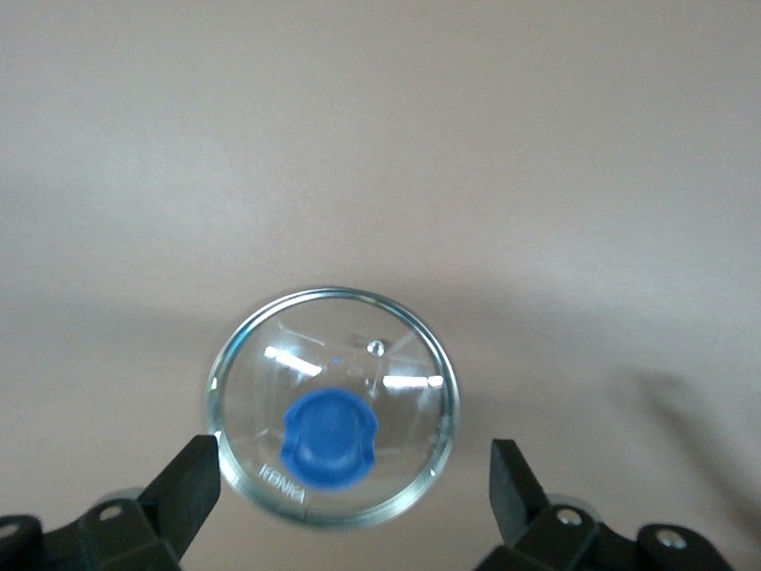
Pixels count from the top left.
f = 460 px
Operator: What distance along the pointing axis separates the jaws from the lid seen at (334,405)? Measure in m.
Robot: about 0.106 meters
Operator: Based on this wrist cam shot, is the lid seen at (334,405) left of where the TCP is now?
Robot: yes
